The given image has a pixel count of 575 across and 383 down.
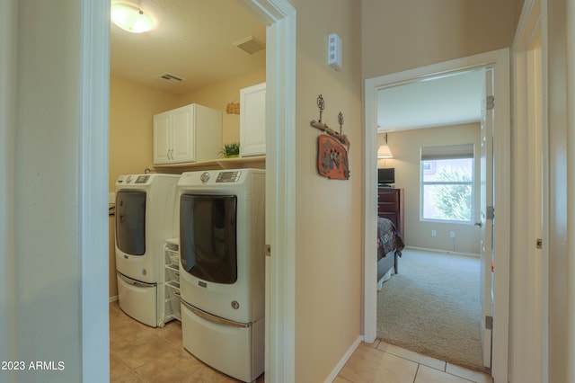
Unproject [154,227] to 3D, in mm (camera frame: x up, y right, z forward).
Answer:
(-334, -1215, 2334)

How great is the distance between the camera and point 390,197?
16.7 feet

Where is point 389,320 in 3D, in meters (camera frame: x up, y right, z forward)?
(-1.23, 0.97, 2.42)

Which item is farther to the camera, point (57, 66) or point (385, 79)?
point (385, 79)

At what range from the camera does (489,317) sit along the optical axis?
1.73 m

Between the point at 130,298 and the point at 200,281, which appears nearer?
the point at 200,281

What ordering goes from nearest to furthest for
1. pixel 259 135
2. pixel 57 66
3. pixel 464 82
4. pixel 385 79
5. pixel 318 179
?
pixel 57 66 → pixel 318 179 → pixel 385 79 → pixel 259 135 → pixel 464 82

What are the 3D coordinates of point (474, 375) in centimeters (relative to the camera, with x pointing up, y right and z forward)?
(-124, 127, 172)

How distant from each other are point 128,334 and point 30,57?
8.08ft

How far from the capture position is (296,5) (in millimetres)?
1302

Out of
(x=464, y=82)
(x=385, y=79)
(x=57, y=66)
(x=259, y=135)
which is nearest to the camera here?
(x=57, y=66)

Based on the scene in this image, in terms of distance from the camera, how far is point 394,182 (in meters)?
5.61

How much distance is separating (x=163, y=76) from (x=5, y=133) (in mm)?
2965

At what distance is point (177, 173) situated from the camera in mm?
3498

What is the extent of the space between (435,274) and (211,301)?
3431 millimetres

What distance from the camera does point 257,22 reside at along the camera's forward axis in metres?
2.00

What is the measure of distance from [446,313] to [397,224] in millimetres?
2593

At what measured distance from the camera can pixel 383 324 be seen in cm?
236

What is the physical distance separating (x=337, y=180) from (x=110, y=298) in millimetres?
2835

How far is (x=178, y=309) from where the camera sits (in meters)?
2.47

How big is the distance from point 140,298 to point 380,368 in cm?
213

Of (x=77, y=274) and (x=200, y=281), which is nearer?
(x=77, y=274)

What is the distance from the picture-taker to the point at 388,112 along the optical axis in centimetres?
435
